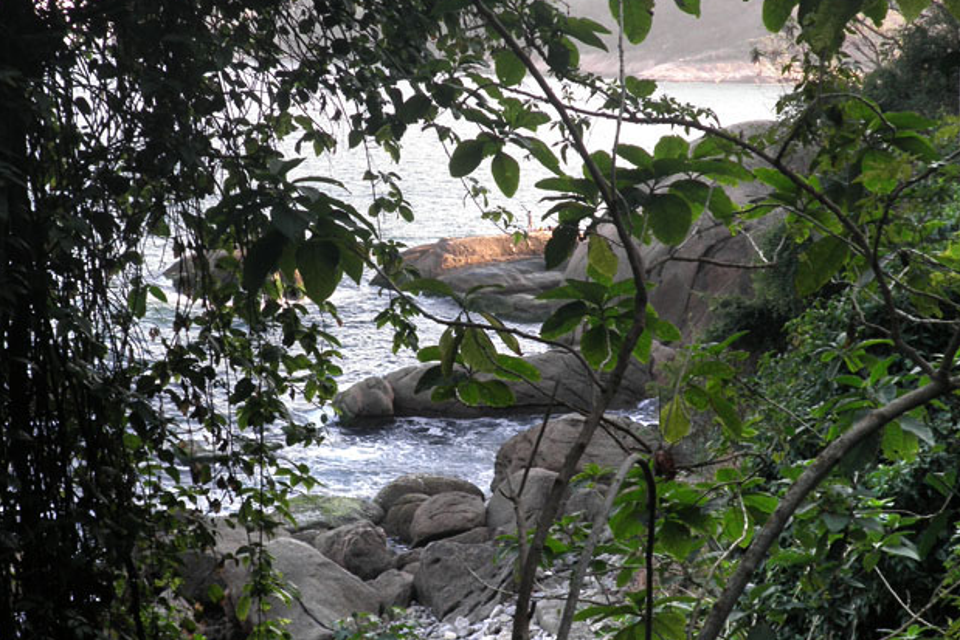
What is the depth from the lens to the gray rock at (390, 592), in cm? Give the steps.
Edge pixels: (367, 584), (413, 584)
Real span across the view ≈ 34.2 cm
Span in the image = 413 - 367 = 46 px
Focal length ≈ 880 px
Distance from the camera = focal length × real span / span in the image = 880 × 34.2 / 46 = 654.3 cm
